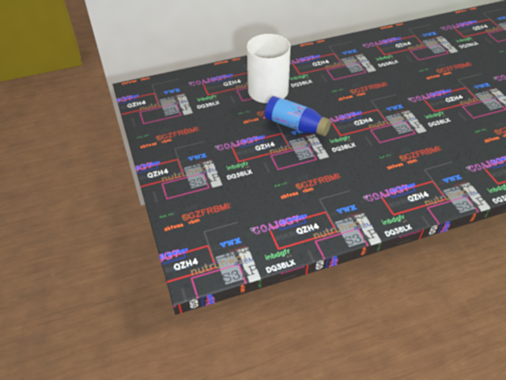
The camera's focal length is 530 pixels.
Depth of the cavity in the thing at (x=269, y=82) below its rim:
0.095 metres
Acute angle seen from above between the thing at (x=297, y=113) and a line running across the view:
30 degrees
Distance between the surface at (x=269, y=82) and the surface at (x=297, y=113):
0.091 metres
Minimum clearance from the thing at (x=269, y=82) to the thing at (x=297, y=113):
0.021 metres
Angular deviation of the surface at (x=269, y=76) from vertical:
0 degrees
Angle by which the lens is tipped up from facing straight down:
41 degrees
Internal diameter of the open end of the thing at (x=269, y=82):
0.075 metres
